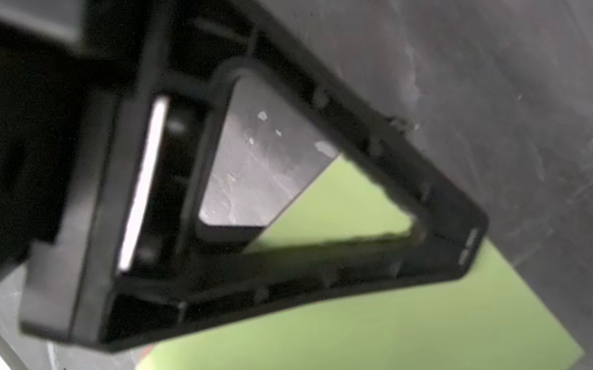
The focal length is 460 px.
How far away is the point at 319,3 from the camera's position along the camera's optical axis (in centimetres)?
22.2

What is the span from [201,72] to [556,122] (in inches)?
6.85

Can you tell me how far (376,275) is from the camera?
9.8 cm

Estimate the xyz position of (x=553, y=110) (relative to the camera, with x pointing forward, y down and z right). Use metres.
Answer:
(0.201, -0.028, 0.103)

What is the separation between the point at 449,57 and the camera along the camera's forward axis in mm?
210

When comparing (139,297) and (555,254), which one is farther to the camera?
(555,254)

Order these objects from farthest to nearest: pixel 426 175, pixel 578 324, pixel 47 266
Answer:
pixel 578 324, pixel 426 175, pixel 47 266

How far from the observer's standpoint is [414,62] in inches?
8.35

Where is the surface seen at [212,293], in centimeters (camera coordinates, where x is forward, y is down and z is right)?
(8.3, 1.9, -1.6)

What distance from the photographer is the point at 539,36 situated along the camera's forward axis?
205mm

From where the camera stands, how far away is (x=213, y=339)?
9.7cm

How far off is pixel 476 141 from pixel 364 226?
0.124 metres

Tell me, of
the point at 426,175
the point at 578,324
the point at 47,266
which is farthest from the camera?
the point at 578,324

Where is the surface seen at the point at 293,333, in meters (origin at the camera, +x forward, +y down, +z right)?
(0.101, 0.031, -0.001)

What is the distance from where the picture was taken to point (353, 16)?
0.218m

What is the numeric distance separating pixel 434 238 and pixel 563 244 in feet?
0.411

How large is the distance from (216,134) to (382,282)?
0.147ft

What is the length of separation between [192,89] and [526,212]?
170mm

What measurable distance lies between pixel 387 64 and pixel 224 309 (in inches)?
6.14

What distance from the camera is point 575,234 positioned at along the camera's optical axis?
195mm

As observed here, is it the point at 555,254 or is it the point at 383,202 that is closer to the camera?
the point at 383,202

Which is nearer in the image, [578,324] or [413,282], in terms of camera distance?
[413,282]

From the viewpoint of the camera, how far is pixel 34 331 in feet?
0.238
